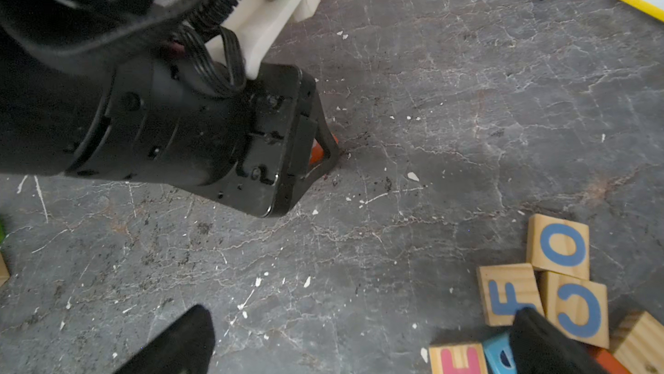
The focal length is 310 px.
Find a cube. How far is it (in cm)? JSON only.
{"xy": [558, 245], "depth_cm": 18.3}
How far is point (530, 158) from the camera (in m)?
0.22
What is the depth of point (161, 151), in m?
0.11
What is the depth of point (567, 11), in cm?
26.4
